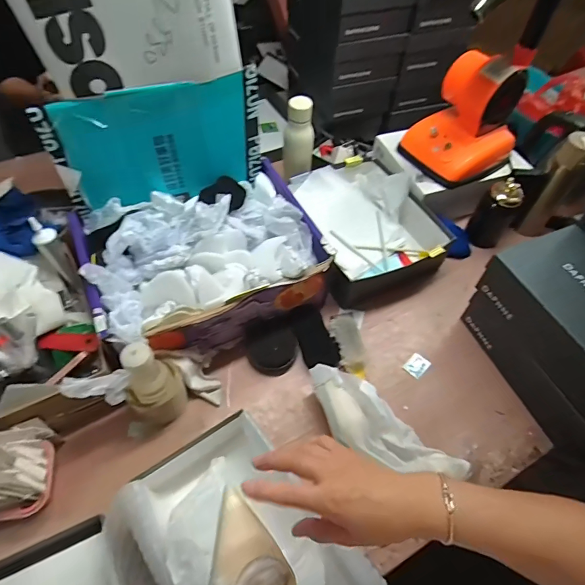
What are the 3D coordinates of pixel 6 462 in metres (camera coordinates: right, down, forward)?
(-0.382, 0.227, 0.545)

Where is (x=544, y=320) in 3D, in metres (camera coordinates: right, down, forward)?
(0.382, 0.042, 0.618)

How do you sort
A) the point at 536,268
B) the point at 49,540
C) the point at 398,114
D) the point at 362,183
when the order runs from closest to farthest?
the point at 49,540 < the point at 536,268 < the point at 362,183 < the point at 398,114

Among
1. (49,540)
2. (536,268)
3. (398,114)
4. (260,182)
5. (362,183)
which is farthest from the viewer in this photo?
(398,114)

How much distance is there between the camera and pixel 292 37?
3.430 ft

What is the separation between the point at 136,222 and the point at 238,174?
0.755 feet

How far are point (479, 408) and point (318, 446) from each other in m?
0.440

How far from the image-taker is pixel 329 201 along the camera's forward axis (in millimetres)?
906

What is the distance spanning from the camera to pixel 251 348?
0.755 meters

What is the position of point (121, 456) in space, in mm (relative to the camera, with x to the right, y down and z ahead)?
(-273, 261, 650)

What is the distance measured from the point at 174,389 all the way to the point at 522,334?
0.573 meters

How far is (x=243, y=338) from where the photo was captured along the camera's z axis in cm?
76.3

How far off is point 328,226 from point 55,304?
554 millimetres

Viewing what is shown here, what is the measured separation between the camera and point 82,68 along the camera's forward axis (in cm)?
57.9

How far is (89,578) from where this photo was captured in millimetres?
533

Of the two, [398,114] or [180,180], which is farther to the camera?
[398,114]

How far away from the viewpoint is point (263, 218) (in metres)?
0.729

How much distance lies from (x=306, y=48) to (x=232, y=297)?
720mm

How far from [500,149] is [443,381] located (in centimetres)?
52.8

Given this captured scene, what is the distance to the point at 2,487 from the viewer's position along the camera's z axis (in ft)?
1.766

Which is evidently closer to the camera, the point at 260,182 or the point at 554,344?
the point at 554,344

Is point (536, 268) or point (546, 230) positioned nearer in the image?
point (536, 268)

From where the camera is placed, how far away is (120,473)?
0.643 m
